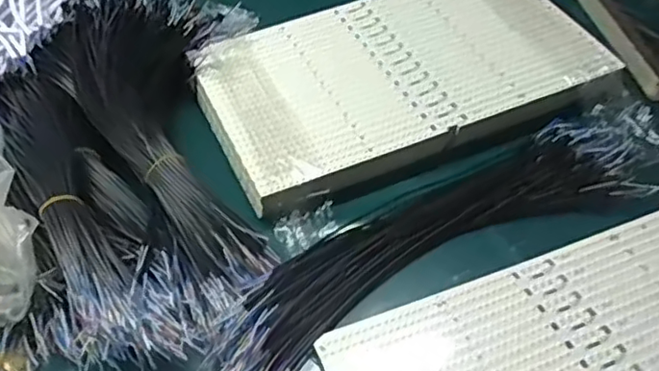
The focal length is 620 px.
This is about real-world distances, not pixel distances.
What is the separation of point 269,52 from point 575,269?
377 mm

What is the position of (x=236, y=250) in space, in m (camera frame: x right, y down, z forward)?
(-0.079, 0.055, 0.520)

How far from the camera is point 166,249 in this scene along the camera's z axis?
1.749 feet

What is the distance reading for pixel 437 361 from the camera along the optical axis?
0.497 metres

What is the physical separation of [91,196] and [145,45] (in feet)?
0.608

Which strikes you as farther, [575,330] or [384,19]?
[384,19]

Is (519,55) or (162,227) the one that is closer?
(162,227)

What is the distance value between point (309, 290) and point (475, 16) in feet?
1.259

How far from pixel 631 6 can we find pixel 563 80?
0.652 feet

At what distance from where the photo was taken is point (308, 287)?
528 mm

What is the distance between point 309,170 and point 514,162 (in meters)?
0.204

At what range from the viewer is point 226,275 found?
0.514 metres

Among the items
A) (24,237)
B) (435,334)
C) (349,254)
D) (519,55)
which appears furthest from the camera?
(519,55)

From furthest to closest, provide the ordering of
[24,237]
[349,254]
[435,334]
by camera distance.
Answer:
[349,254] → [435,334] → [24,237]

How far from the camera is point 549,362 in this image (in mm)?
501

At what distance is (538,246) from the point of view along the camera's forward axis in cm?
58.4

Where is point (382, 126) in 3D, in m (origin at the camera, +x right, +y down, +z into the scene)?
(0.051, -0.058, 0.624)

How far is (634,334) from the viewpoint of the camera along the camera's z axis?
516 mm

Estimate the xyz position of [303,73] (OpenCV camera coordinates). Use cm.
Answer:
(-2.9, -12.1, 67.6)

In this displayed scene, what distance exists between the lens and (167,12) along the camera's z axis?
0.685 metres

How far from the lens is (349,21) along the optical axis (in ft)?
2.392

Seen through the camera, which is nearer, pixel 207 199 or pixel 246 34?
pixel 207 199

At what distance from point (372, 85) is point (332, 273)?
0.224 meters
